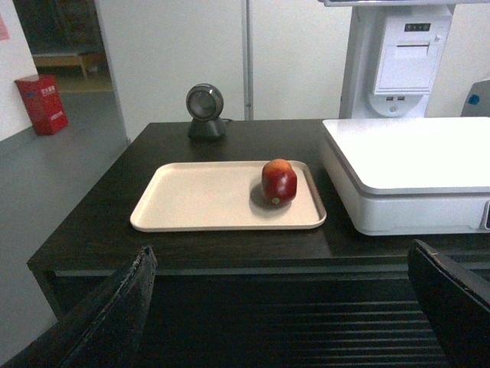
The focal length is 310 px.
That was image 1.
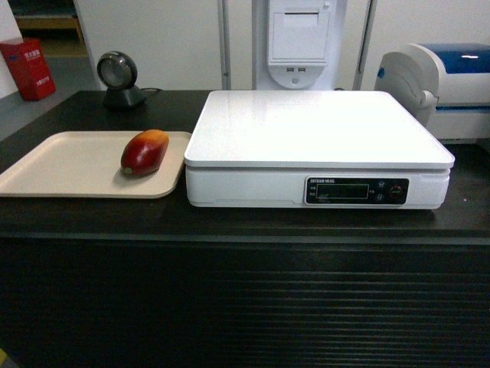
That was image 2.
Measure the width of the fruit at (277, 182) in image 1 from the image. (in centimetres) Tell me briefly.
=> About 5.8 cm.
